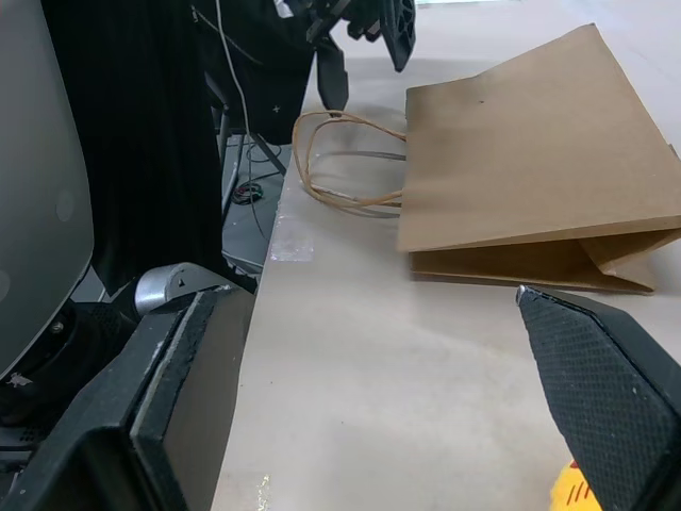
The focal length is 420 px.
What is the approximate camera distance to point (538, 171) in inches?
9.56

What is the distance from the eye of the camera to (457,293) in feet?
0.776

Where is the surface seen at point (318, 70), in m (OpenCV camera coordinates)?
(-0.014, -0.157, 0.351)

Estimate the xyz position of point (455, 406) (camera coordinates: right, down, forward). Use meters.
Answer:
(0.055, 0.068, 0.192)

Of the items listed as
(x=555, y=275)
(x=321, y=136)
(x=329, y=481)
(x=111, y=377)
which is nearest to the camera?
(x=111, y=377)

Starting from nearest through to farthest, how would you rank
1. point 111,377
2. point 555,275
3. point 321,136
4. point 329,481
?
point 111,377 < point 329,481 < point 555,275 < point 321,136

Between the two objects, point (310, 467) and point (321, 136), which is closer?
point (310, 467)

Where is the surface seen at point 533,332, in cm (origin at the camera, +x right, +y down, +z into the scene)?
(4.5, 1.7, 9.6)

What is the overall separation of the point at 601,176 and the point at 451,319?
0.111 metres

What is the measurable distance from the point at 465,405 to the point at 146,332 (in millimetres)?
163

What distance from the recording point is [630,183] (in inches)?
8.31

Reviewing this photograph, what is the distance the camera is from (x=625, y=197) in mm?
207

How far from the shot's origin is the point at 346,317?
233mm

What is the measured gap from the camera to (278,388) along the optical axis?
8.06 inches

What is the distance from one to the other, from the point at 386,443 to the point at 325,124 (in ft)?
0.954

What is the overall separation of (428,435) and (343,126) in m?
0.284

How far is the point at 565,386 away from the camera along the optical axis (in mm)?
82

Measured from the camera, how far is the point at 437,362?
8.20 inches

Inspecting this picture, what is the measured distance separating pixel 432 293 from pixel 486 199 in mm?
64

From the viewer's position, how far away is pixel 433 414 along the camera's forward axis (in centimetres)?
19.0

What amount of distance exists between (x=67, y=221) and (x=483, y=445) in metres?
0.254

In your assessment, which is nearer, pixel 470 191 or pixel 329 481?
pixel 329 481
